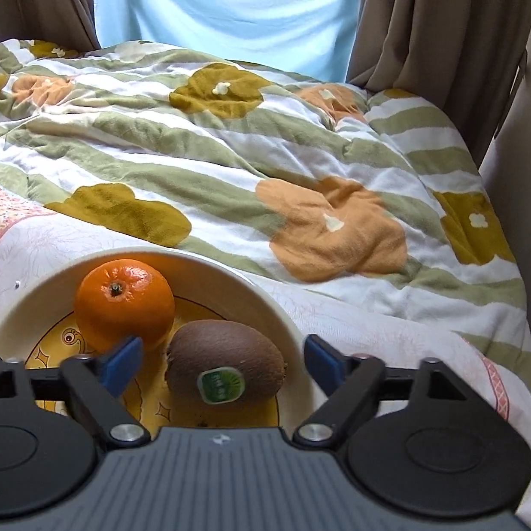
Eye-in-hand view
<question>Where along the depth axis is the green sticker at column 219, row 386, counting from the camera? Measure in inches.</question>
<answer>Approximately 5.6 in.</answer>
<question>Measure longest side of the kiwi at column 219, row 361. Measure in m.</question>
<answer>Roughly 0.059 m at its longest.</answer>
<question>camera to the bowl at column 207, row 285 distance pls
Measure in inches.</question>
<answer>About 7.7 in from the camera.</answer>
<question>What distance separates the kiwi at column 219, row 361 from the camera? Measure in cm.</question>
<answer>I'd say 14.5 cm.</answer>
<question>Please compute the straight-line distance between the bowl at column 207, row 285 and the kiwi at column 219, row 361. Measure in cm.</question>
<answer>Roughly 5.9 cm.</answer>
